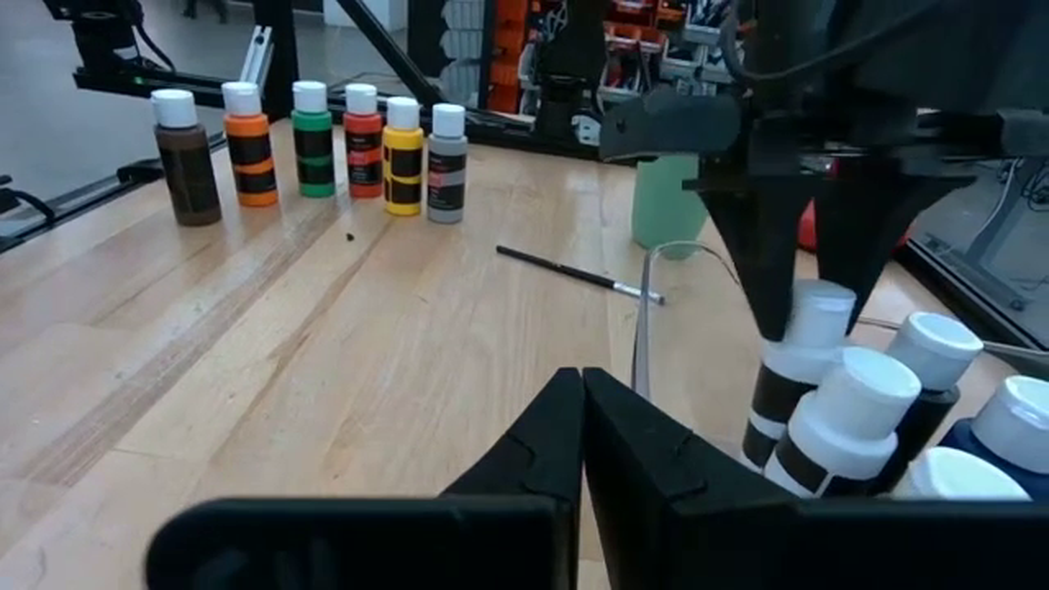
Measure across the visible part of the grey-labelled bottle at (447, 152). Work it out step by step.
True size ≈ 10.1 cm
Endpoints: (445, 222), (449, 105)
Size in pixels = sqrt((449 - 445)^2 + (222 - 105)^2) = 117 px
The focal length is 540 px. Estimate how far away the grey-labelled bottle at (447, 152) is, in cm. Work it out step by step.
Depth = focal length * true size / size in pixels = 540 * 10.1 / 117 = 46.6 cm
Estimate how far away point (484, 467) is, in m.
0.066
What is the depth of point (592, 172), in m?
0.656
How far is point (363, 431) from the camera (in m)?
0.272
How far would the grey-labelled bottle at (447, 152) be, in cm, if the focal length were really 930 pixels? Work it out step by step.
Depth = focal length * true size / size in pixels = 930 * 10.1 / 117 = 80.3 cm
